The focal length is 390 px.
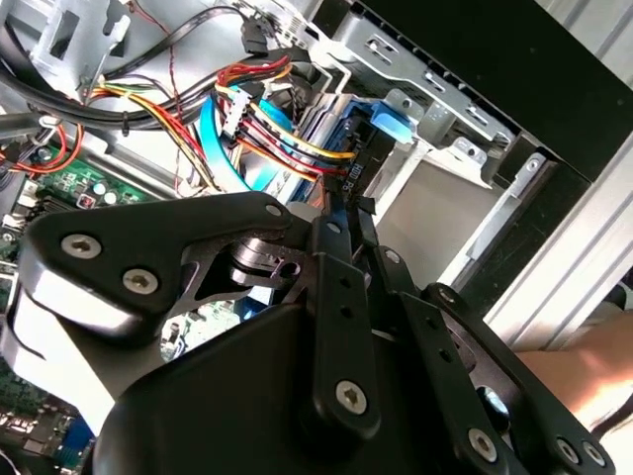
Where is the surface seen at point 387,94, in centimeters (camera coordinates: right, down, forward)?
(2.9, -5.6, 15.6)

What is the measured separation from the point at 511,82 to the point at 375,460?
137mm

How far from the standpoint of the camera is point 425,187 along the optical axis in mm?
276

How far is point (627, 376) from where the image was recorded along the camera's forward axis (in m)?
0.396

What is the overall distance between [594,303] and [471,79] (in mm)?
376

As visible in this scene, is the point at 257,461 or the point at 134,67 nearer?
the point at 257,461

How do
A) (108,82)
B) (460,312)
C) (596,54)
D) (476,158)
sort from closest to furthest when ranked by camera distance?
(460,312) → (476,158) → (108,82) → (596,54)

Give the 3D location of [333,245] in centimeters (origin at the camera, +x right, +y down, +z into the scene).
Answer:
(0.5, 0.3, 11.0)

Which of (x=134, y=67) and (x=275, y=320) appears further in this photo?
(x=134, y=67)

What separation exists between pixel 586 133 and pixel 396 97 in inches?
2.99

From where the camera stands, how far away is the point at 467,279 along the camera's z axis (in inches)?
6.72

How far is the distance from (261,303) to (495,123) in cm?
12.2

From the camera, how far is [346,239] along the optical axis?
11.8 cm

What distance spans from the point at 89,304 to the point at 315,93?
0.218 m

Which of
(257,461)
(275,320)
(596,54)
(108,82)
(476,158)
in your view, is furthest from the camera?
(596,54)

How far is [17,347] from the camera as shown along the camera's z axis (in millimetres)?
76

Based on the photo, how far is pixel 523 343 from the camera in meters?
0.411

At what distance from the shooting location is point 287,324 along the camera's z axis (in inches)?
3.24

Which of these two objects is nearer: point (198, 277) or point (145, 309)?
point (145, 309)

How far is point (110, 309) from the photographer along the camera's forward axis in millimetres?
64

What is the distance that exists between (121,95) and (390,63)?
6.85 inches

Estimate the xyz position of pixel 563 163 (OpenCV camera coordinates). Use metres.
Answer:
(0.100, -0.029, 0.157)

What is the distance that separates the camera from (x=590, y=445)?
0.086 m
